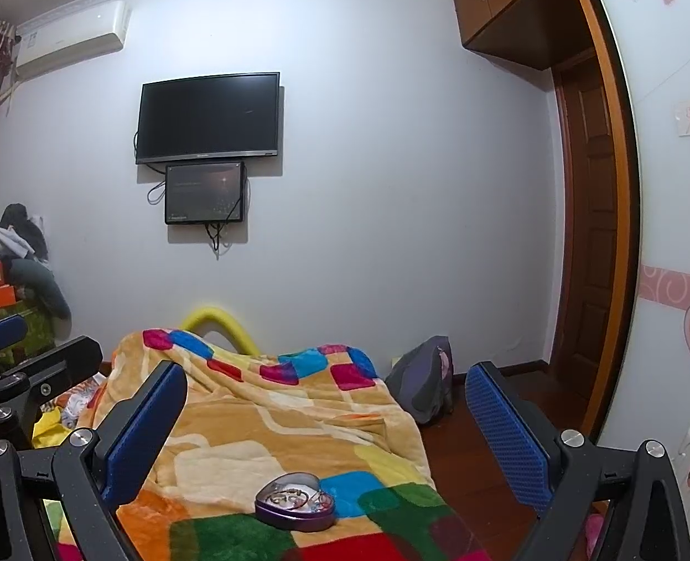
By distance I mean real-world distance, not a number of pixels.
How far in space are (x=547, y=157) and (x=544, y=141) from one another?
10.6 cm

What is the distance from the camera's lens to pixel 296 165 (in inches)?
62.39

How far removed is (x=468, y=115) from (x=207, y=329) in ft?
5.980

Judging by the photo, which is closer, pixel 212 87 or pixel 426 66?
pixel 212 87

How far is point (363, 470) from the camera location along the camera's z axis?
18.83 inches

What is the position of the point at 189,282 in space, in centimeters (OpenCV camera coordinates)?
(-77.4, 1.6, 158.7)

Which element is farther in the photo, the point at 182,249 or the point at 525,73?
the point at 525,73

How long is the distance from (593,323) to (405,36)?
194.0cm

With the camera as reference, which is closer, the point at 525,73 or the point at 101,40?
the point at 101,40

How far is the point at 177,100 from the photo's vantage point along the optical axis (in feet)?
4.466

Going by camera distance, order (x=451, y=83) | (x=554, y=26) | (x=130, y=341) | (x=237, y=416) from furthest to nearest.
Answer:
(x=451, y=83) → (x=554, y=26) → (x=130, y=341) → (x=237, y=416)

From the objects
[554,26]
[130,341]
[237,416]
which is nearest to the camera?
[237,416]

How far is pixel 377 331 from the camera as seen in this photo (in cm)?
178.0

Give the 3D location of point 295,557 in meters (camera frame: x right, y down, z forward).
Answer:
(-0.049, 0.316, 0.291)

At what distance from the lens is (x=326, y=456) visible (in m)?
0.514

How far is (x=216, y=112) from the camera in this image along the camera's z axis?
140.6cm

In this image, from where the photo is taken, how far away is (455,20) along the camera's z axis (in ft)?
5.182

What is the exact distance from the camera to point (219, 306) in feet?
5.343

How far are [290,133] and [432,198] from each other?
0.800 m

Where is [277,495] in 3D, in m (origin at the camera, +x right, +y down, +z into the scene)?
(-0.085, 0.289, 0.387)

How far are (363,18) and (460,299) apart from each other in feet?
5.516

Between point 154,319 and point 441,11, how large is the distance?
2.452 metres

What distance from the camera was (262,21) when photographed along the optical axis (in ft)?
4.667
